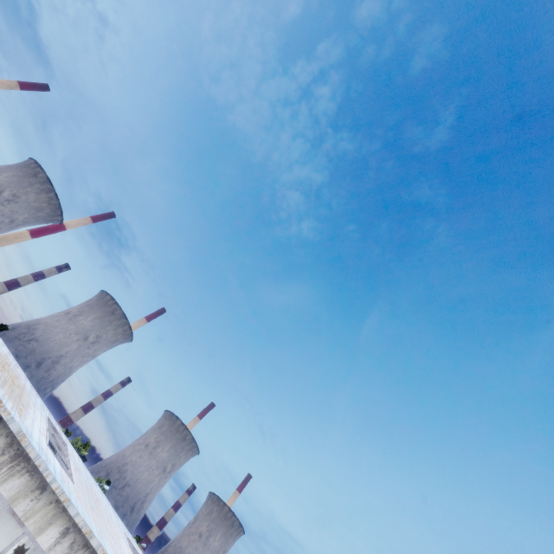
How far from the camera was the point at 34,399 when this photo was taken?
13430 millimetres

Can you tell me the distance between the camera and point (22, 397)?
11.2m

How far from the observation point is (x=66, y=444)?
560 inches

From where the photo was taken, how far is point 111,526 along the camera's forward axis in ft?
42.5

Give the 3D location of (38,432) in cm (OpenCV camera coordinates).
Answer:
(-901, 587, 1046)

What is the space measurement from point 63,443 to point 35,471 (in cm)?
638

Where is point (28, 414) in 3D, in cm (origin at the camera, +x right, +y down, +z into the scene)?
(-952, 525, 1059)

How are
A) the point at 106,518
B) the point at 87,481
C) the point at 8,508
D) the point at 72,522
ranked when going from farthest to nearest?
the point at 87,481 → the point at 106,518 → the point at 72,522 → the point at 8,508

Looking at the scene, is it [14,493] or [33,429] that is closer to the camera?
[14,493]

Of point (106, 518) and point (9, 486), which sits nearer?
point (9, 486)

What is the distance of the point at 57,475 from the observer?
9.45m

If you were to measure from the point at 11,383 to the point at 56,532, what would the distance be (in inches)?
221

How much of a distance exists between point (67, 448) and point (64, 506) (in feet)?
18.5

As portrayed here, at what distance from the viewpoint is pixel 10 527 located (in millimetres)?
19094

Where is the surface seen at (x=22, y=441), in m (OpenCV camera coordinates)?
(-7.93, 5.14, 8.64)

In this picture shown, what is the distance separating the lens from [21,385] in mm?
12469

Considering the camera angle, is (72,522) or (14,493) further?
(72,522)

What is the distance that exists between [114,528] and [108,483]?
56681mm

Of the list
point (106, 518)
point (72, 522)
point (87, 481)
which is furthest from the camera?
point (87, 481)

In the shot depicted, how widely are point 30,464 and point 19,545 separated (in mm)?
19043

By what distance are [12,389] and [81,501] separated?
196 inches

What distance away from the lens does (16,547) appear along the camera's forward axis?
1911cm

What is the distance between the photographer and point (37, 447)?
30.2ft
